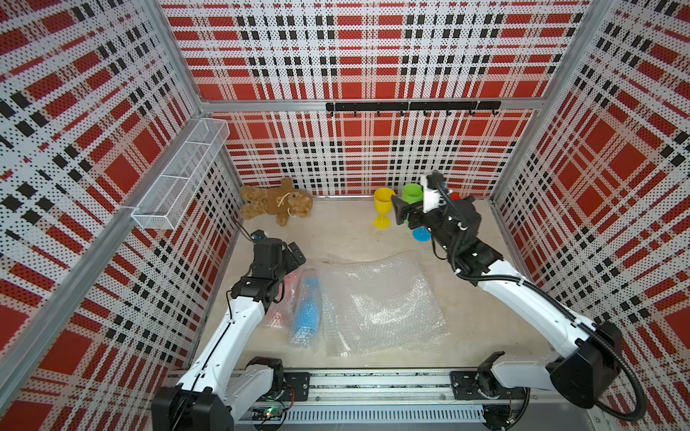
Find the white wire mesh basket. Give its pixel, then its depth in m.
(158, 206), 0.697 m
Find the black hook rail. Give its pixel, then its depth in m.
(425, 106), 0.901 m
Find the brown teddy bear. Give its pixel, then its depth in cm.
(283, 202), 111.5 cm
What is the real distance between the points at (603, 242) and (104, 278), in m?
1.249
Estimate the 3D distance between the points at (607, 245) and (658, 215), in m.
0.146
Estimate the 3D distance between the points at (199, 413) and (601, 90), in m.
1.154
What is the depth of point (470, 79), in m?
0.866
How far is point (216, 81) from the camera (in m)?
0.866
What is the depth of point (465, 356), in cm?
83.0
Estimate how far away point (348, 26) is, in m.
0.751
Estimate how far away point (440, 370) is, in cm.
78.5
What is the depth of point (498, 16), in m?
0.736
